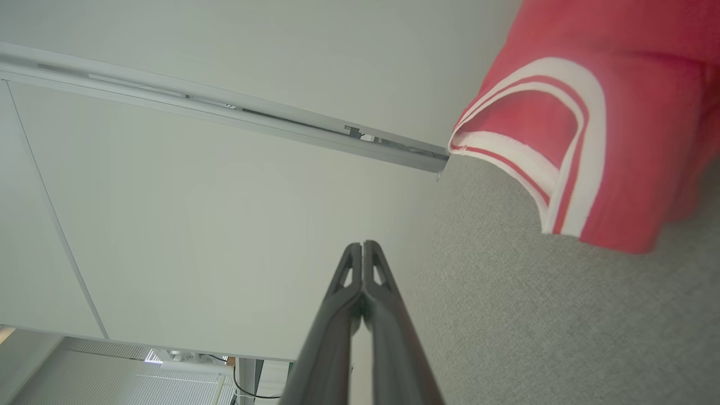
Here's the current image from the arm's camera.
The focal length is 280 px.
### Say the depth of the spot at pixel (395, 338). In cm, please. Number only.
6.5

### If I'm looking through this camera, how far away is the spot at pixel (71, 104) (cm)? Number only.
59.6

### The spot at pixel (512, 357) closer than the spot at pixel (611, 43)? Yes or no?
no

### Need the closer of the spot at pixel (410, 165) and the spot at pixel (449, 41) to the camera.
spot at pixel (449, 41)

